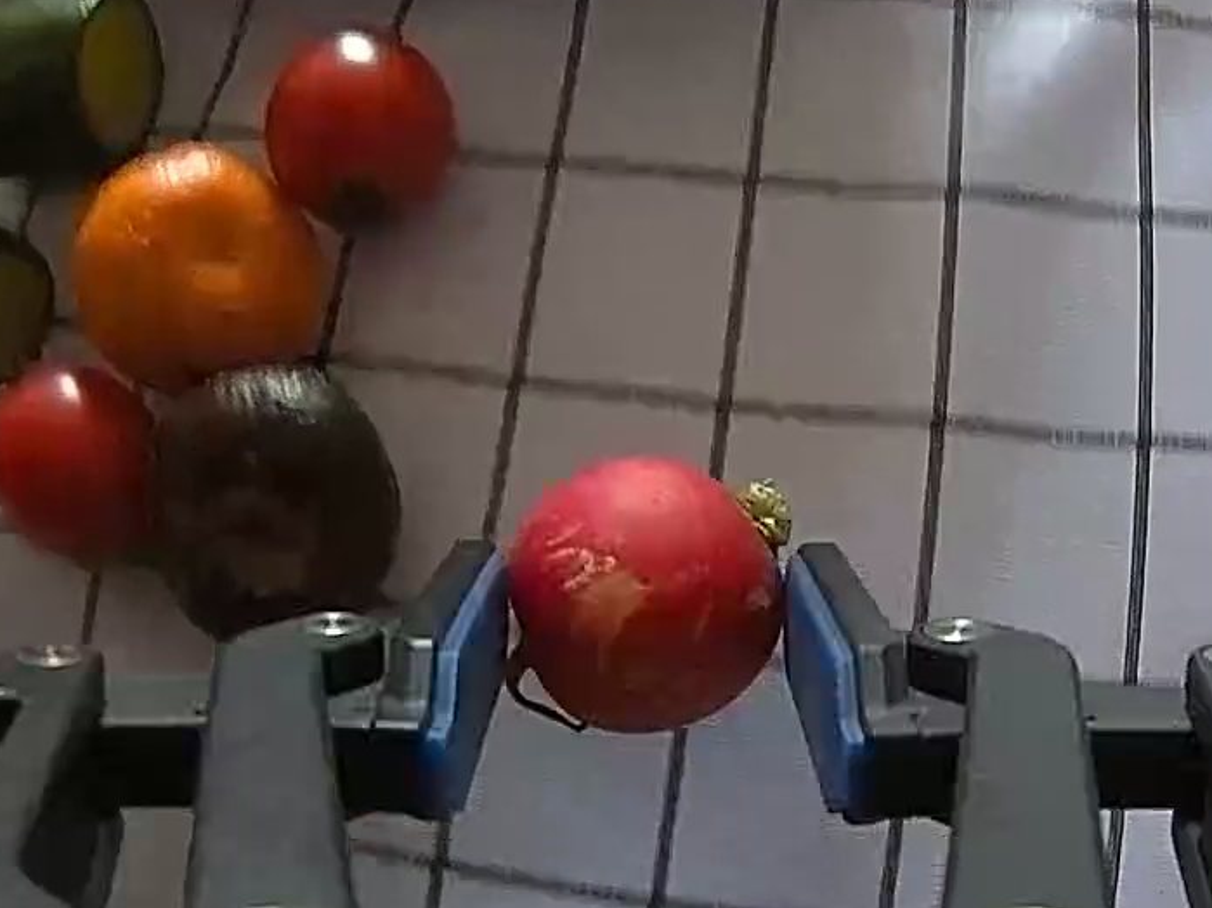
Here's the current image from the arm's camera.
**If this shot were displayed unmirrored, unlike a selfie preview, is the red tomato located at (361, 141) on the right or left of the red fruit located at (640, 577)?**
Left.

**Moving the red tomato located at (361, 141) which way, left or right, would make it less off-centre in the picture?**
Right.

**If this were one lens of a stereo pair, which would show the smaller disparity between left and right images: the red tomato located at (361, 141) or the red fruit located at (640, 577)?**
The red tomato.

